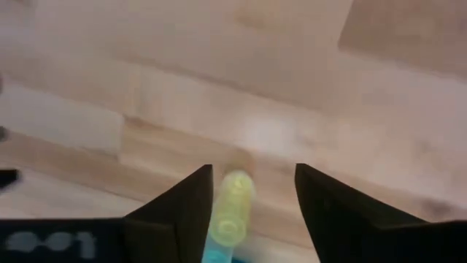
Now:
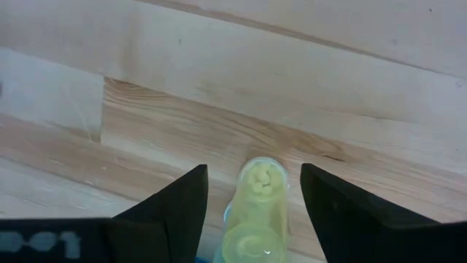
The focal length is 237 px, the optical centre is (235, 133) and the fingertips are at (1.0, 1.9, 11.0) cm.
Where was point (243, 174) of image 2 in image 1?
[224, 182]
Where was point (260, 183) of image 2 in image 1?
[235, 188]
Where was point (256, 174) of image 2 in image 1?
[233, 182]
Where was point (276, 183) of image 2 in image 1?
[246, 187]
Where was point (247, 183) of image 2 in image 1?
[226, 189]
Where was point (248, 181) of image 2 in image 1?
[227, 188]
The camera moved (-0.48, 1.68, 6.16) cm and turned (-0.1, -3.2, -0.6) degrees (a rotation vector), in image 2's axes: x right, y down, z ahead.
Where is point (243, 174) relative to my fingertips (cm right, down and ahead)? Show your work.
Same point in image 1: (224, 182)
Lens distortion: small
Corrected for the turn = (224, 182) rotated by (0.1, 3.2, 0.6) degrees = (237, 181)
Parallax in y = 181 − 174 = 7 px, too small to triangulate
Depth ≈ 13.7 cm
Right of the camera = (x − centre x) × depth ÷ focal length = (243 − 235) × 13.7 ÷ 237 = 0.5 cm
Down from the camera = (y − centre y) × depth ÷ focal length = (174 − 133) × 13.7 ÷ 237 = 2.4 cm
From the fingertips = (right, down, depth) − fingertips = (0.5, 2.4, 13.7) − (1.0, 1.9, 11.0) = (-0.5, 0.5, 2.7) cm
If I closed now, would that point be between the fingertips? no
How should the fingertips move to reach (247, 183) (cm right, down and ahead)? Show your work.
Same point in image 1: (226, 189)
Lens distortion: small
Corrected for the turn = (226, 189) rotated by (0.1, 3.2, 0.6) degrees = (239, 189)
Parallax in x = 239 − 247 = -8 px, too small to triangulate
Depth ≈ 13.0 cm
Right of the camera = (x − centre x) × depth ÷ focal length = (247 − 235) × 13.0 ÷ 237 = 0.7 cm
Down from the camera = (y − centre y) × depth ÷ focal length = (183 − 133) × 13.0 ÷ 237 = 2.7 cm
From the fingertips = (right, down, depth) − fingertips = (0.7, 2.7, 13.0) − (1.0, 1.9, 11.0) = (-0.3, 0.8, 2.0) cm
If I closed now, would that point be between the fingertips? no
